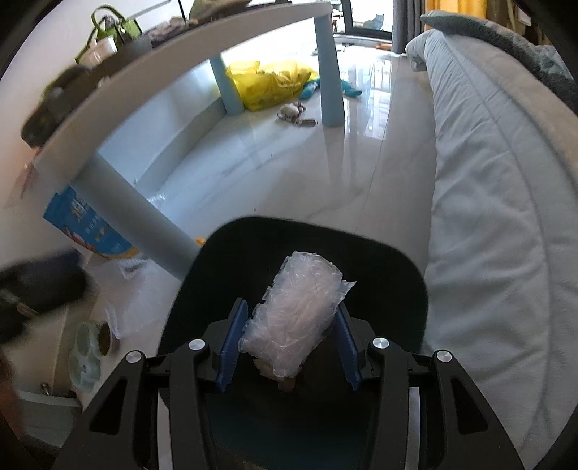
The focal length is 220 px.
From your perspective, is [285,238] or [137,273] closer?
[285,238]

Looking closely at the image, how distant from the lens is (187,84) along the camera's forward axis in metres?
0.641

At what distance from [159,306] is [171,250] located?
339 millimetres

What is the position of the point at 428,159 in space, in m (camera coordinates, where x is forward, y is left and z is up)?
(0.562, -0.438, 0.267)

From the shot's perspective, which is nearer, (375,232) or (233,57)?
(375,232)

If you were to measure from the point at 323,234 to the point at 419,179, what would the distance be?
1.674 ft

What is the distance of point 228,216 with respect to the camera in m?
0.593

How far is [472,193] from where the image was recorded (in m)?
0.155

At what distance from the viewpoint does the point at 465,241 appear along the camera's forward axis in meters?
0.151

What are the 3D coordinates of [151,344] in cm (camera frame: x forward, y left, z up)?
(45.8, 35.8, -25.9)

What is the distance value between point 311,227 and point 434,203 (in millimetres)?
214

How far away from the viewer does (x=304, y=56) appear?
1.126 metres

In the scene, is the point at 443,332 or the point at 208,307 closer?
the point at 443,332

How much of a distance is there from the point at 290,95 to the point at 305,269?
950 millimetres

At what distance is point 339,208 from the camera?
1.770 ft

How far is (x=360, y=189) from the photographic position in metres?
0.553

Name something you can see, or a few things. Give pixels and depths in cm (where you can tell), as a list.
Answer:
- feeding dish (90, 347)
- yellow plastic bag (271, 83): 73.7 cm
- light blue mattress (488, 217)
- dark trash bin (224, 275): 24.7 cm
- crinkled clear plastic bag (296, 311)
- glossy white tiled floor (289, 159): 65.0 cm

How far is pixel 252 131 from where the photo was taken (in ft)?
2.495
